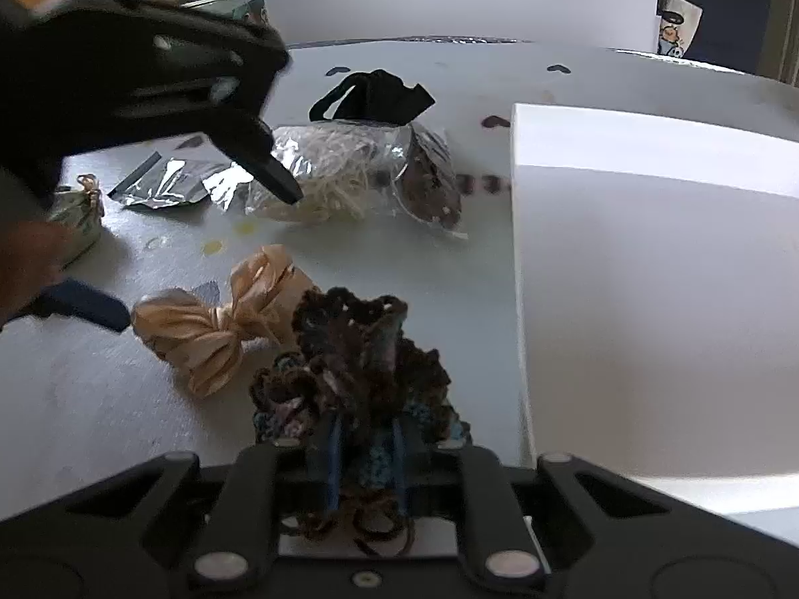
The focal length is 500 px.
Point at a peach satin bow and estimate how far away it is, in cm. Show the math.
Position in the image: (221, 322)
Opposite edges: (158, 359), (302, 271)
Span in pixels = √((302 − 158)² + (359 − 271)²) = 169 px
Real span ≈ 8.8 cm
Depth = focal length × real span ÷ span in pixels = 500 × 8.8 ÷ 169 = 26.0 cm
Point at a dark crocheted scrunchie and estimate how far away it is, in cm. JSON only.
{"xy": [360, 356], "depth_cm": 13.5}
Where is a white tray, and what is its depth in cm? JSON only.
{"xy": [668, 130], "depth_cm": 30.6}
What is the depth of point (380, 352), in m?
0.14
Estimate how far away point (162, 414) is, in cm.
23.8
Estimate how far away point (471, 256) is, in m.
0.30
